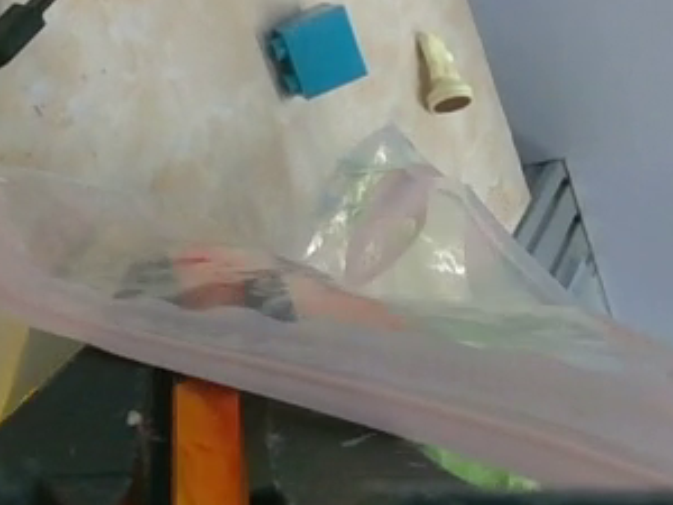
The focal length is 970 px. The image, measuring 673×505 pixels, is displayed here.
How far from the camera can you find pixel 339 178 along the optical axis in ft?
1.462

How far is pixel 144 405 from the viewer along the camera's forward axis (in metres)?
0.092

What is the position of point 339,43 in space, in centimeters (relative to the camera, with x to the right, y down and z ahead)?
(0.0, -8.9, 41.0)

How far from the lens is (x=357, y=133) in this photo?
0.467 metres

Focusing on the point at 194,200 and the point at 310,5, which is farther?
the point at 310,5

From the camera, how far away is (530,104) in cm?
68.8

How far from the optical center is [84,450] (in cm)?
8.0

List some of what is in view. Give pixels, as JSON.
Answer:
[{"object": "zipper", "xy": [407, 362]}]

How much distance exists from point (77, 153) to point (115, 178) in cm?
1.9

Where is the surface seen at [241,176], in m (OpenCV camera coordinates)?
(-0.039, -0.030, 0.382)

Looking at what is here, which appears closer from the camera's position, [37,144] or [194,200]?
[37,144]

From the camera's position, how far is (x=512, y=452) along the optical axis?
9.4cm

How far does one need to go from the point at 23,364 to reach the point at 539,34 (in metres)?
0.474

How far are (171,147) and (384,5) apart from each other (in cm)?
20.1

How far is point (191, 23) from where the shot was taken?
36.4cm

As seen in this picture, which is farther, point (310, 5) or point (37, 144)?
point (310, 5)

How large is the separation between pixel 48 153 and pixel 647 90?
0.468m

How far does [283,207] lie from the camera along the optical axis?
40.8 cm
